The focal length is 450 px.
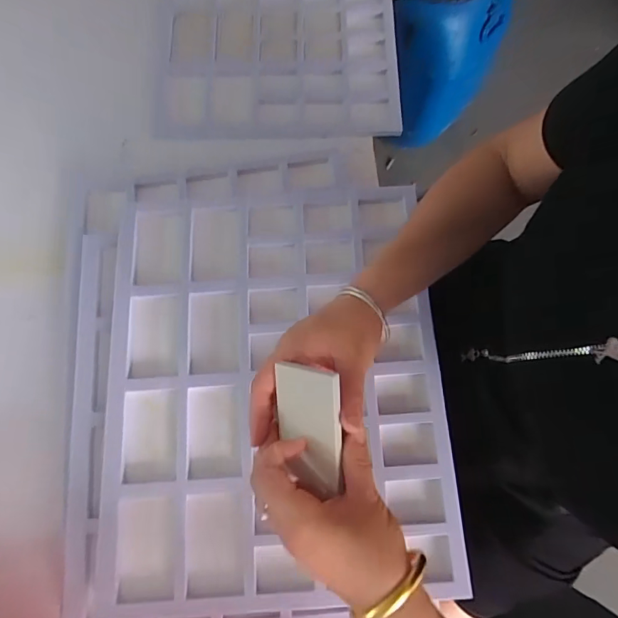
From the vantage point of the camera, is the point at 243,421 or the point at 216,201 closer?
the point at 243,421

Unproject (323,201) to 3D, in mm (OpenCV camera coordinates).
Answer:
(17, -129, 540)

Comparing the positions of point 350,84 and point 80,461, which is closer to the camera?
point 80,461

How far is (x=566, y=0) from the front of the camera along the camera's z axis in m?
1.50

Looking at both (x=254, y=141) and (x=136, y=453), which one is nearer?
(x=136, y=453)

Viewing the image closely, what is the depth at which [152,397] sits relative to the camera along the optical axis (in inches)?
18.93

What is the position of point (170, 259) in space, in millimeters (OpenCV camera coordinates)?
(-156, -56, 514)

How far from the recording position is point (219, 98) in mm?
619

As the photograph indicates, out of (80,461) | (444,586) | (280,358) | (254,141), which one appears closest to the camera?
(280,358)

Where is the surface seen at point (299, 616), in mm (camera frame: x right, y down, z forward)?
(-9, 287, 434)

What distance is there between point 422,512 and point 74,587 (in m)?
0.34

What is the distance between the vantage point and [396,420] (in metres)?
0.47

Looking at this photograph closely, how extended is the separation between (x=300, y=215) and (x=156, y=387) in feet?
0.82

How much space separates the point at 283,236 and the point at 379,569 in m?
0.35

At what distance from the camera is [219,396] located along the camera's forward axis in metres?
0.48

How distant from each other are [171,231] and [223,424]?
0.22 metres

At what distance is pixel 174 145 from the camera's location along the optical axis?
61.4 cm

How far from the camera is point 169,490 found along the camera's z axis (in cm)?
46.1

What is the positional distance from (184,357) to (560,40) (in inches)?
69.76

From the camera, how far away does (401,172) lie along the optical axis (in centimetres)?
142.6

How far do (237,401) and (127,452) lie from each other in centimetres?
12.1

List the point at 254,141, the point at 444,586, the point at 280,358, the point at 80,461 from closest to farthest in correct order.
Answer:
the point at 280,358 → the point at 444,586 → the point at 80,461 → the point at 254,141

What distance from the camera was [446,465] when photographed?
1.490 feet
